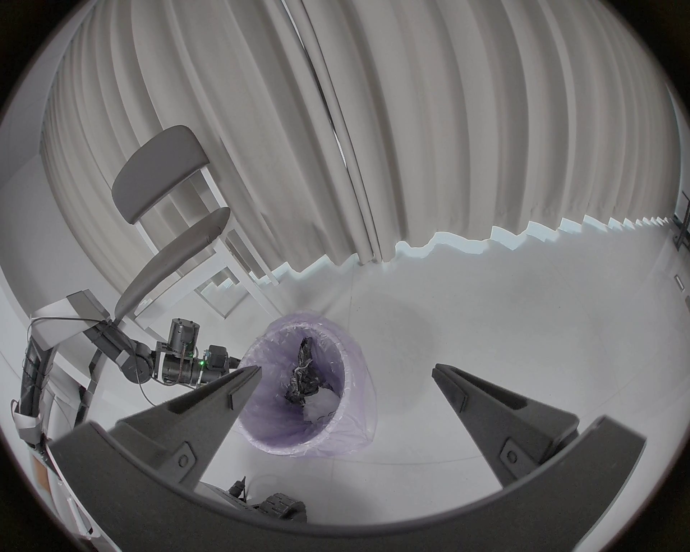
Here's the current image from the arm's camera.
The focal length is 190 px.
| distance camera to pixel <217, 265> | 381 millimetres |
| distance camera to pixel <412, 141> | 473 millimetres |
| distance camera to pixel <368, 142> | 467 millimetres |
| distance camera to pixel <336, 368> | 323 millimetres |
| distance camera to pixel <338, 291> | 727 millimetres |
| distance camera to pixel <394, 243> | 699 millimetres |
